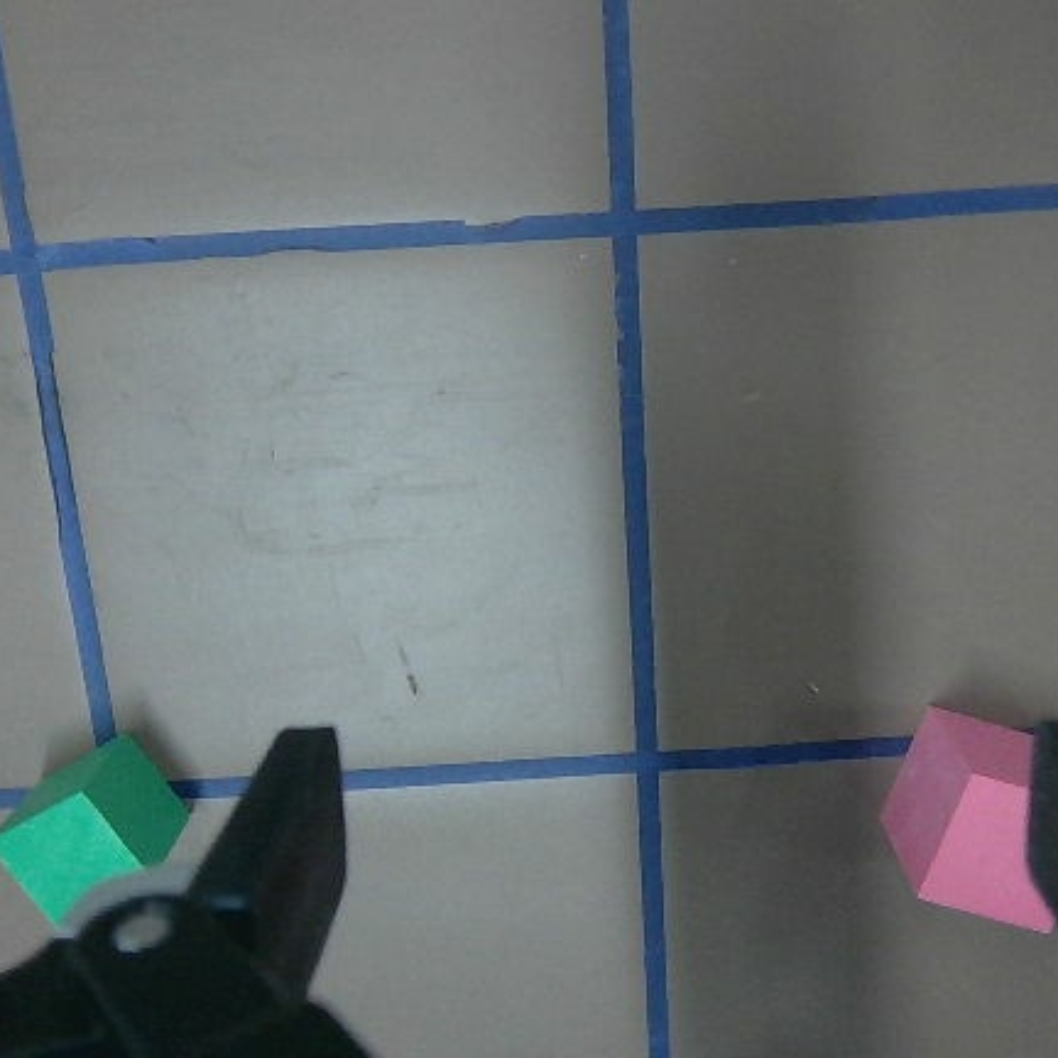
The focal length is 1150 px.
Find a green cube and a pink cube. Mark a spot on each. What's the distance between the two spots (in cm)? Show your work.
Green cube: pixel (101, 819), depth ≈ 46.4 cm
Pink cube: pixel (956, 814), depth ≈ 45.4 cm
Difference across the image ≈ 34.4 cm
Depth difference = 46.4 - 45.4 = 1.0 cm
Straight-line distance = sqrt(difference across the image^2 + depth difference^2) = sqrt(34.4^2 + 1.0^2) = 34.4 cm
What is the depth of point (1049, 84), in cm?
44.6
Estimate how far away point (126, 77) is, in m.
0.441
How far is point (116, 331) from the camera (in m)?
0.464
